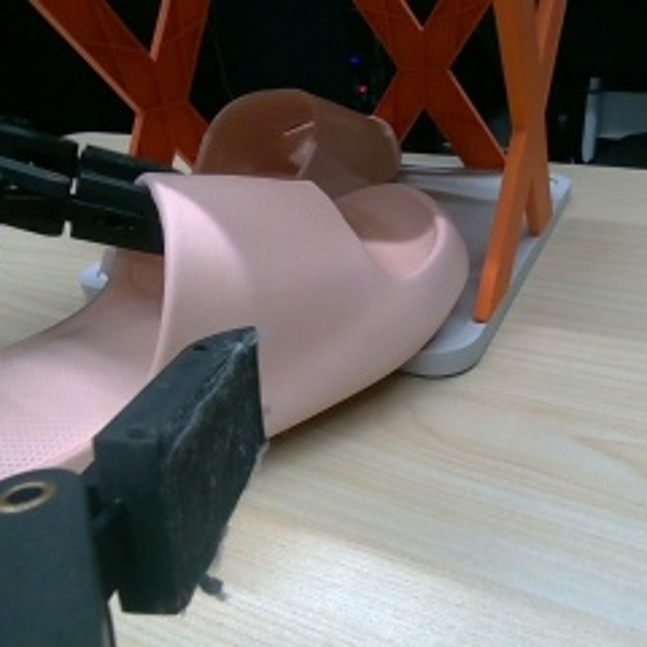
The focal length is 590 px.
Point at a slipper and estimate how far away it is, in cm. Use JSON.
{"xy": [281, 133], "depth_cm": 41.6}
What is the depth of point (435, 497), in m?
0.199
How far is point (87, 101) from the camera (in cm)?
151.1
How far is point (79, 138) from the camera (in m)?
0.696
